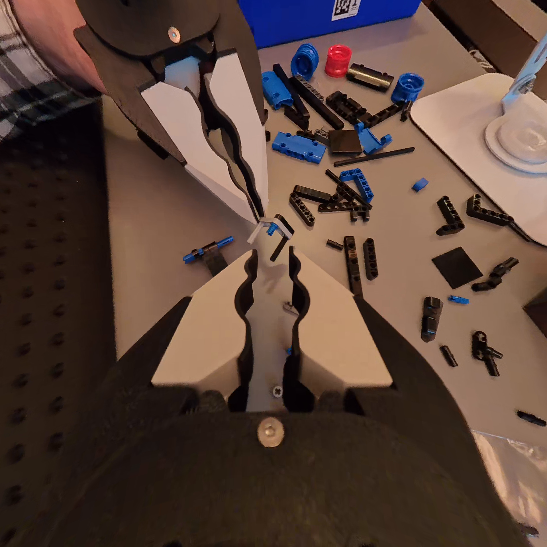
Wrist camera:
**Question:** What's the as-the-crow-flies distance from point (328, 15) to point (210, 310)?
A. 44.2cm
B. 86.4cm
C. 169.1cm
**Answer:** A

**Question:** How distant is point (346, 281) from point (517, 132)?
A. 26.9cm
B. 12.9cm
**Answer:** A

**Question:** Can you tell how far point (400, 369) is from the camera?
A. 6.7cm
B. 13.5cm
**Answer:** A

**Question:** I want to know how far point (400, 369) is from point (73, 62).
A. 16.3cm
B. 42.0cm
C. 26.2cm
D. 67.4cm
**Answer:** C

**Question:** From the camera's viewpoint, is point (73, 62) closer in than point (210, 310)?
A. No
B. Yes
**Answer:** A

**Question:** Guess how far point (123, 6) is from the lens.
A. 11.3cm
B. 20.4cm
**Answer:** A

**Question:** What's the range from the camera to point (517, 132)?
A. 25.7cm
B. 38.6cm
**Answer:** A

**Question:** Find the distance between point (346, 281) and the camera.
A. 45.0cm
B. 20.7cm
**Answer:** B

